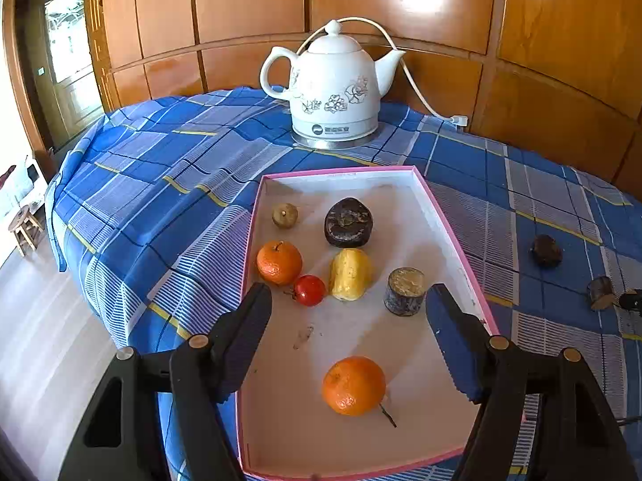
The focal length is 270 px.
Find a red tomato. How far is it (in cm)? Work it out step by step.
Position in the image: (309, 289)
Edge pixels: (295, 279), (322, 301)
Size in pixels = √((322 - 295)² + (301 - 279)²) = 35 px
Real size ≈ 2.7 cm
Distance from the camera = focal length × real size / size in pixels = 270 × 2.7 / 35 = 20.8 cm
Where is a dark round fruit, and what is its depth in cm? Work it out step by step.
Position in the image: (349, 222)
Edge pixels: (324, 222), (373, 222)
Size in pixels = 373 - 324 = 49 px
Real size ≈ 4.7 cm
Distance from the camera = focal length × real size / size in pixels = 270 × 4.7 / 49 = 25.9 cm
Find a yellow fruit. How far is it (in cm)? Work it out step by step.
Position in the image: (350, 274)
Edge pixels: (347, 300), (354, 248)
Size in pixels = √((354 - 347)² + (300 - 248)²) = 52 px
Real size ≈ 4.4 cm
Distance from the camera = focal length × real size / size in pixels = 270 × 4.4 / 52 = 22.8 cm
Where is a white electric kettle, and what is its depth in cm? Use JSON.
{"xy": [332, 89], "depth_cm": 35.7}
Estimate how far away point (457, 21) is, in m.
0.380
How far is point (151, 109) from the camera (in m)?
0.596
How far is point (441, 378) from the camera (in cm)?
17.1
